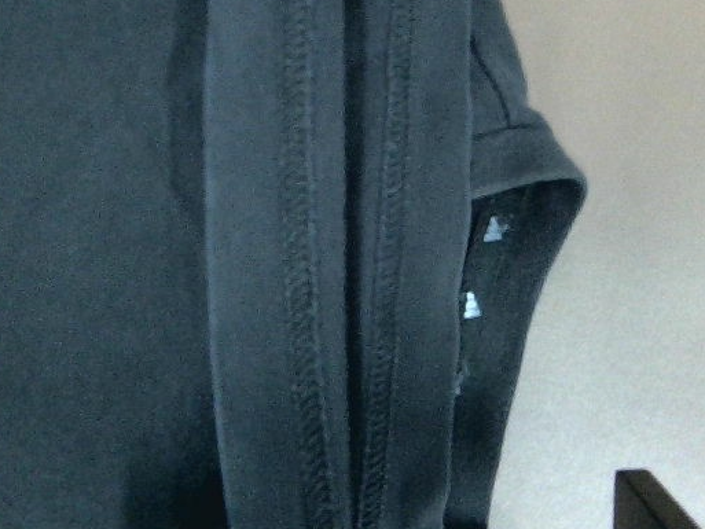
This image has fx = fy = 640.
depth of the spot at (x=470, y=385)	169 millimetres
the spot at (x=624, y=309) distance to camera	185 millimetres
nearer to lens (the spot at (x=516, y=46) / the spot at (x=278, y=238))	The spot at (x=278, y=238)
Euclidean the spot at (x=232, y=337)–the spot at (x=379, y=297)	31 millimetres
